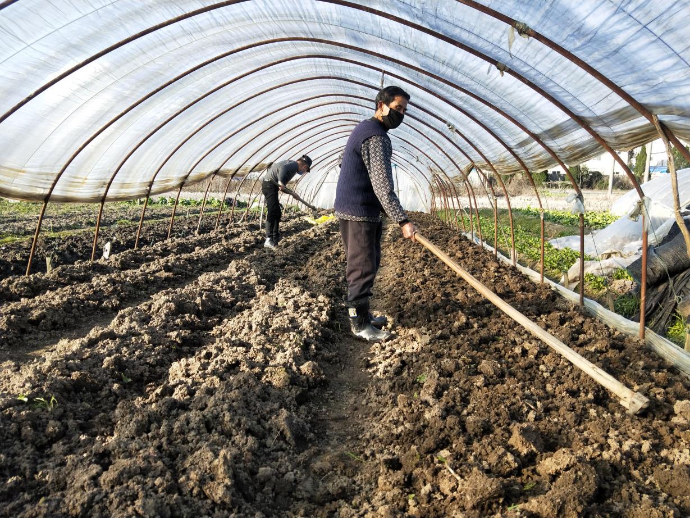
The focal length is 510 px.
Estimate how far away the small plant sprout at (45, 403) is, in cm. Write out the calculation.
Edge pixels: (34, 402), (57, 402)
Physical size ≈ 13.5 cm
Size in the image = 57 − 34 = 23 px
Distance = focal length × physical size / size in the image = 510 × 13.5 / 23 = 299.3 cm
